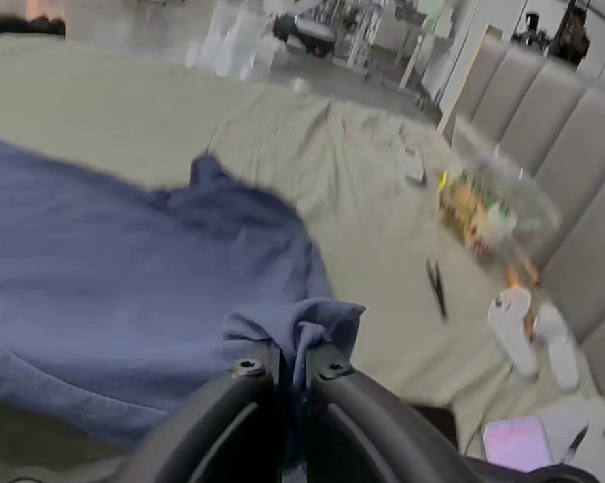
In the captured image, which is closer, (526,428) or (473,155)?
(526,428)

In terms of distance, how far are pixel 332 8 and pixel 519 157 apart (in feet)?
12.522

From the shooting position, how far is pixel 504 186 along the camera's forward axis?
1.535 feet

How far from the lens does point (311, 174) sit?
0.676 meters

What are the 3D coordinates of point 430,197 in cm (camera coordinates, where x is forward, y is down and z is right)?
(72.6, -8.5, 26.1)

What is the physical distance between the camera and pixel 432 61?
11.946ft

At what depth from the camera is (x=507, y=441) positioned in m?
0.334

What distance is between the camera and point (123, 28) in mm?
2981

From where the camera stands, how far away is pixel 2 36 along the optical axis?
841 millimetres

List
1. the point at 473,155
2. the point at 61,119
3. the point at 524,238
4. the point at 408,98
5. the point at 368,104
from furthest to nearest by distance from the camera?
the point at 408,98 → the point at 368,104 → the point at 61,119 → the point at 473,155 → the point at 524,238

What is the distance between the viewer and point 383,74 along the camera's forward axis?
3.938 meters

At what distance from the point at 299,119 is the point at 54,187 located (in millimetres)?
594

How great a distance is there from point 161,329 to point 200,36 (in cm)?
378.7

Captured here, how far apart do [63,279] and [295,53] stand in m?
3.813

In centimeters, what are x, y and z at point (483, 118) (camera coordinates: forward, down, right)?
(82.6, -29.6, 45.8)

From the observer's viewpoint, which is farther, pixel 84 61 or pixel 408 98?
pixel 408 98

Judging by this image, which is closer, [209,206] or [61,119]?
[209,206]

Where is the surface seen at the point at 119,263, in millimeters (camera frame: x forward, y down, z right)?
(378, 28, -200)

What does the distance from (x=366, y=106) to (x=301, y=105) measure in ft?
6.716

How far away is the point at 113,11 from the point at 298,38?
90.83 inches

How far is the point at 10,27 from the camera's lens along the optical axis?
0.865 metres

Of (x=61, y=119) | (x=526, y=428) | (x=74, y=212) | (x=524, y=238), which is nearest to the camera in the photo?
(x=526, y=428)

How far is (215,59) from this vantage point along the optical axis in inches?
109.68
